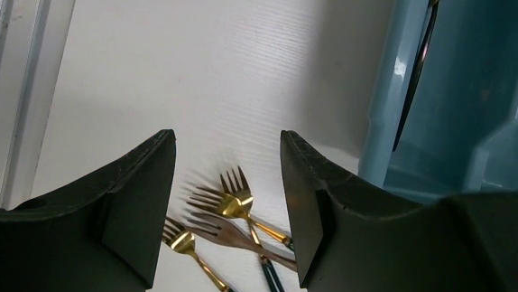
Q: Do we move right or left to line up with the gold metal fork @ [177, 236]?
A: Left.
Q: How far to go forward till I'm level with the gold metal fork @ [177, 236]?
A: 2.8 cm.
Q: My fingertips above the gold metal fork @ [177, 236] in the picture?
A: Yes.
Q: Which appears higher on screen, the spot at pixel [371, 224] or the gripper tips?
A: The gripper tips.
